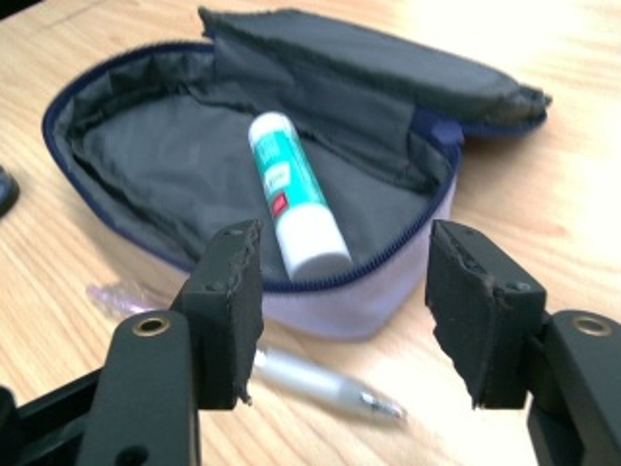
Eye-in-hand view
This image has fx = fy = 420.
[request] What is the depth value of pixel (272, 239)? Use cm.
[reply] 19.3 centimeters.
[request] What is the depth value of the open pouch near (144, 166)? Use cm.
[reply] 23.7 centimeters.
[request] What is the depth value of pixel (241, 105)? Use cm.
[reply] 26.3 centimeters.
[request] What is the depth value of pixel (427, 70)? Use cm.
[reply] 20.5 centimeters.
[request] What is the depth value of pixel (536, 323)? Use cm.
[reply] 7.2 centimeters.
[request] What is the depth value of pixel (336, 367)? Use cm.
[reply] 16.4 centimeters.
